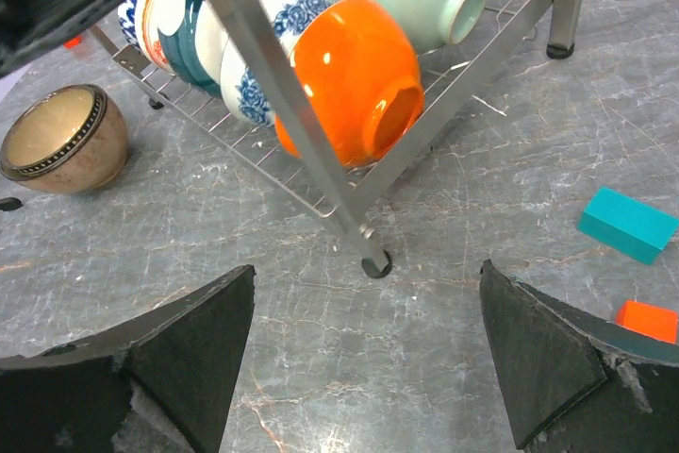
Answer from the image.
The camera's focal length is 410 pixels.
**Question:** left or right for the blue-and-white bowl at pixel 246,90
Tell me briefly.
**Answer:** Going by the photo, left.

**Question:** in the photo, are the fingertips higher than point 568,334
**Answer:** Yes.

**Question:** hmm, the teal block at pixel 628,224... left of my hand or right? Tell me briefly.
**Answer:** Easy: right.

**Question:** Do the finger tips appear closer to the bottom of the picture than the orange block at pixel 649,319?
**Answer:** No.

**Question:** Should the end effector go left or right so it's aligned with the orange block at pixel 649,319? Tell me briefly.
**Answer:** It's right for the orange block at pixel 649,319.

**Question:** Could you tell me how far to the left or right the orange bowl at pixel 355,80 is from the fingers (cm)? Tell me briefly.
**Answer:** From here, 0.7 centimeters to the left.

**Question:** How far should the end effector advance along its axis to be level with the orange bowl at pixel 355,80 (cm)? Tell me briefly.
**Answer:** The orange bowl at pixel 355,80: 13.4 centimeters.

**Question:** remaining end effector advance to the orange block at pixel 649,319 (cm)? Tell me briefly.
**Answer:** 2.2 centimeters ahead.

